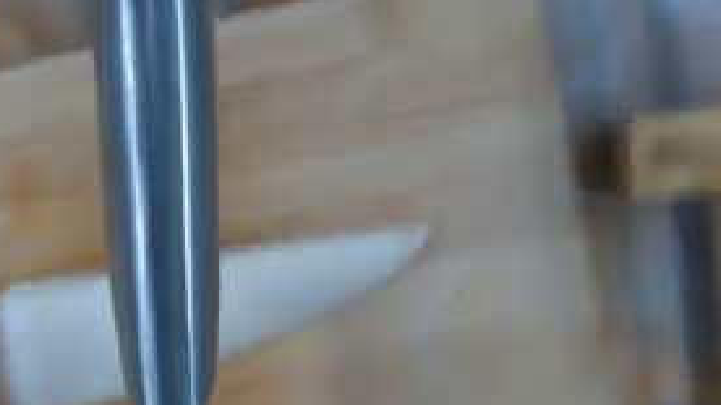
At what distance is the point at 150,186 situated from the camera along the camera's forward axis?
6.29 inches

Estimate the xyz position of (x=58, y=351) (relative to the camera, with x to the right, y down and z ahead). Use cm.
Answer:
(-7.8, 3.9, 29.7)

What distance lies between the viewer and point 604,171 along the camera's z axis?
1.198 ft

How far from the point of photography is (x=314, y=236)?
335 millimetres

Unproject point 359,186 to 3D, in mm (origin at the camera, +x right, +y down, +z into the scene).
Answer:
(0, -4, 336)

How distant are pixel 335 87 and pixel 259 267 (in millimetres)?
57

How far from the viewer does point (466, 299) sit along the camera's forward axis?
1.124ft

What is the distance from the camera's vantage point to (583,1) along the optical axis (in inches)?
14.25

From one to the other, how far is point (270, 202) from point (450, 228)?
5.2 centimetres

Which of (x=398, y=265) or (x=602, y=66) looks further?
(x=602, y=66)

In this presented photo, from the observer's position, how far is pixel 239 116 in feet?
1.083

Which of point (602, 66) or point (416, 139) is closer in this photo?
point (416, 139)

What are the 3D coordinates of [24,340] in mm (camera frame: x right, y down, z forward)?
(-85, 35, 292)

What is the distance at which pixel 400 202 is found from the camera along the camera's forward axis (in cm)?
33.8

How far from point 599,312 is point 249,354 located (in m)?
0.101

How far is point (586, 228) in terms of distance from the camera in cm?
36.5

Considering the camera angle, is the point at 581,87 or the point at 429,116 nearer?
the point at 429,116

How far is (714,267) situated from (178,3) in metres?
0.254

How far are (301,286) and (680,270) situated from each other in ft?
0.397

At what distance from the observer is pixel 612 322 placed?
36.8 centimetres

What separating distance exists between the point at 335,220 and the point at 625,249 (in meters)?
0.091
